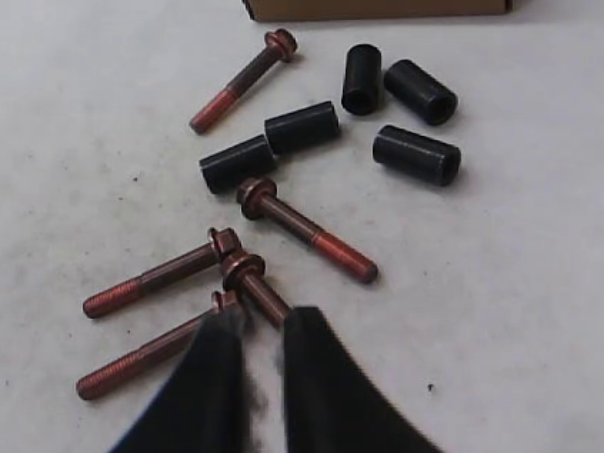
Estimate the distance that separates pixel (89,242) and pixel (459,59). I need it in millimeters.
191
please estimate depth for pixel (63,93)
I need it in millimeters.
403
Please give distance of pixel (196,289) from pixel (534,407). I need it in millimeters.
131
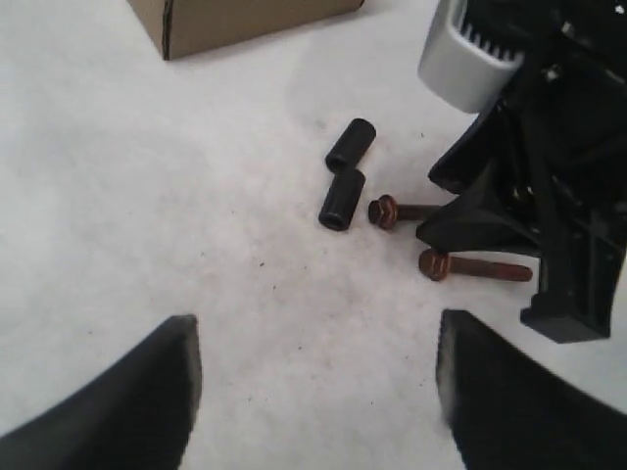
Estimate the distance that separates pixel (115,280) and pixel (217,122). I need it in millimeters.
101
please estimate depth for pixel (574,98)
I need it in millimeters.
167
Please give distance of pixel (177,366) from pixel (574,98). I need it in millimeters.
153
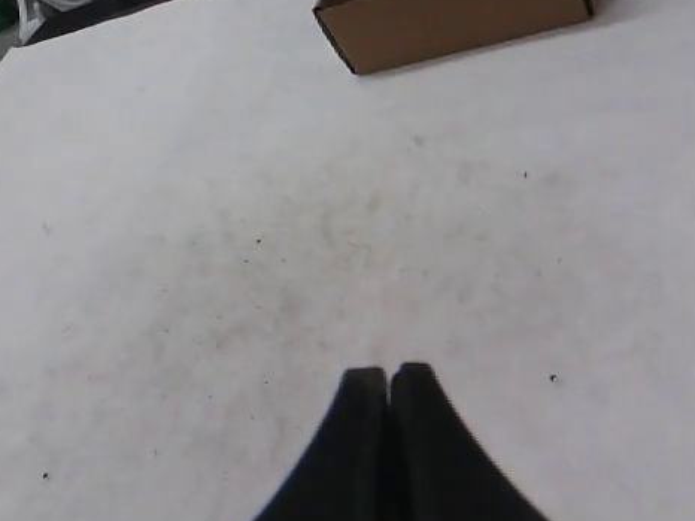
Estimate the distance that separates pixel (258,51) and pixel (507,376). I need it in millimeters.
347
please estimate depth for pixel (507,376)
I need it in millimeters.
247
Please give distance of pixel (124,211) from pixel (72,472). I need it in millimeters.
178
